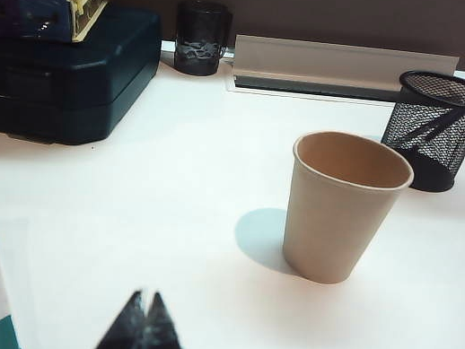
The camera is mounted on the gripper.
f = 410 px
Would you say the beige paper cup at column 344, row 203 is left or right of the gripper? right
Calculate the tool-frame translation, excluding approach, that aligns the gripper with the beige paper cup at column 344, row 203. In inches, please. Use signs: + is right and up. [4.2, -2.9]
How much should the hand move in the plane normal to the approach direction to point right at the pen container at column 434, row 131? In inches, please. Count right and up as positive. [9.6, -3.9]
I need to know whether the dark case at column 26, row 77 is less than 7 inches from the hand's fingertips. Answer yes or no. no
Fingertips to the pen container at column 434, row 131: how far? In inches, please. 15.3
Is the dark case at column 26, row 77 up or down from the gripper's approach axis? down
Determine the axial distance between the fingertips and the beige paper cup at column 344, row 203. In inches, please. 5.5
